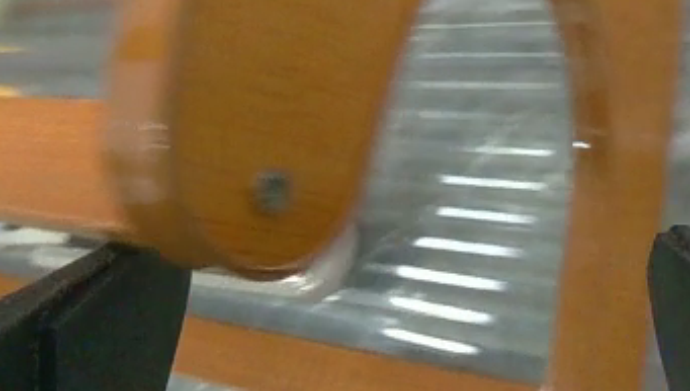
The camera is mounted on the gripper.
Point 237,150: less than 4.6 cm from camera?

no

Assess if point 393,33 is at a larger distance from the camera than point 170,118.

yes

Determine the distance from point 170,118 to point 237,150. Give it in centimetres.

1.1 cm

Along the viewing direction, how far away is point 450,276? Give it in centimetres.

27.3 cm

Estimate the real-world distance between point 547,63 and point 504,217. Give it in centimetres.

5.0 cm

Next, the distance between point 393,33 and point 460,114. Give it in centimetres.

15.6 cm

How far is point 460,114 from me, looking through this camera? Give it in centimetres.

28.2 cm

